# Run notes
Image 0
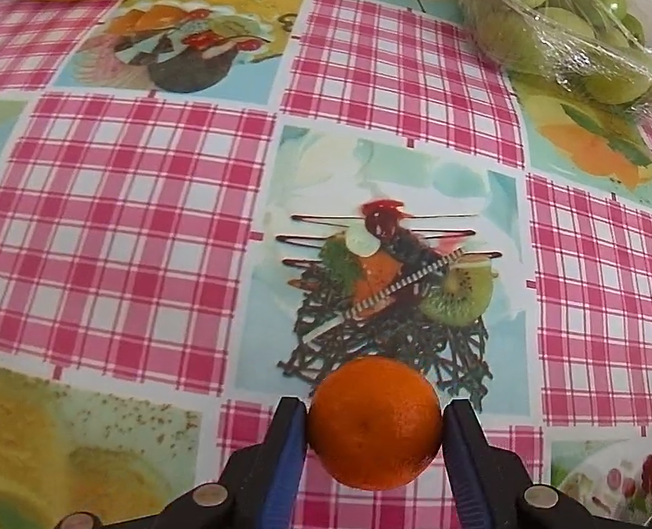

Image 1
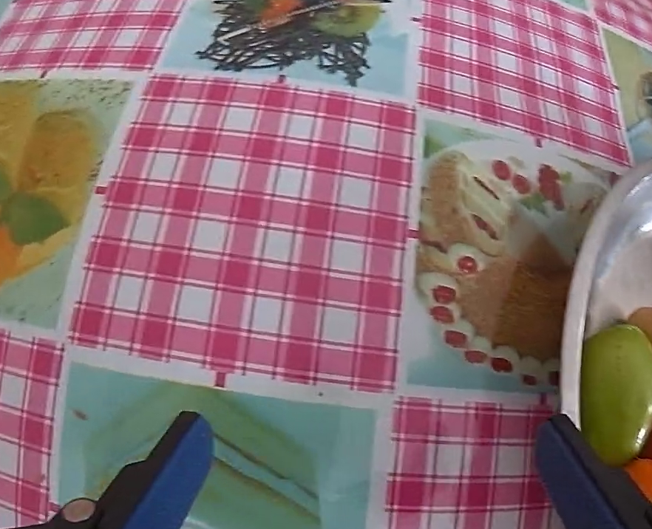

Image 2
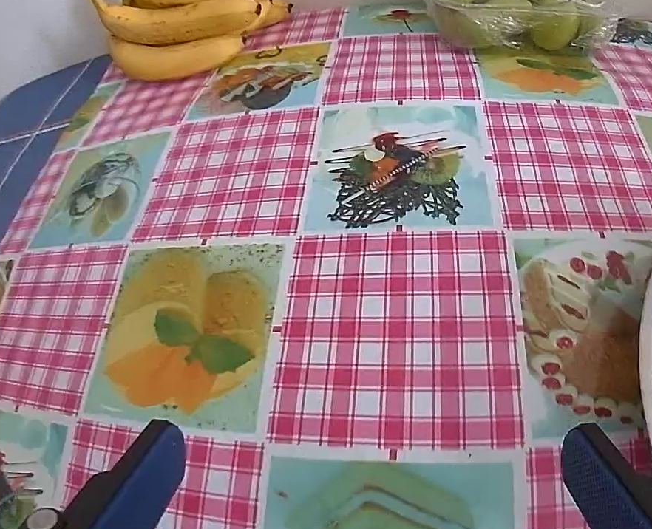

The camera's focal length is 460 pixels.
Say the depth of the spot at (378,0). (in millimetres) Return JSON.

{"answer_mm": 444}

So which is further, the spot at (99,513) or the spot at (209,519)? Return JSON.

{"answer": "spot at (209,519)"}

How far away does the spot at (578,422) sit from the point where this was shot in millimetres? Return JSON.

{"answer_mm": 181}

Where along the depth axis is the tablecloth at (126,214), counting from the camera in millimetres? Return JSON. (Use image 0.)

{"answer_mm": 168}

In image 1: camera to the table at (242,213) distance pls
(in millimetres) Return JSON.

{"answer_mm": 171}

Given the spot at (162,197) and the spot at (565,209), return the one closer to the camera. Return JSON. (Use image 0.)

{"answer": "spot at (162,197)"}

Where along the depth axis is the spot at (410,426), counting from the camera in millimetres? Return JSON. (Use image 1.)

{"answer_mm": 152}

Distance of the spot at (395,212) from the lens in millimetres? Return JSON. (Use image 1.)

{"answer_mm": 177}

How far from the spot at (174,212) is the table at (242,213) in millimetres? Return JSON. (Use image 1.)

{"answer_mm": 27}

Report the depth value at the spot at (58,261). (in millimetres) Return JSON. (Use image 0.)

{"answer_mm": 155}

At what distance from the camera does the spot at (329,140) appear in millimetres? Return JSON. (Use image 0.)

{"answer_mm": 197}

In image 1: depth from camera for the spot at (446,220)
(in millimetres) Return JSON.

{"answer_mm": 178}

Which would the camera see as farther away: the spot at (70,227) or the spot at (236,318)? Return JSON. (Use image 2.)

{"answer": "spot at (70,227)"}

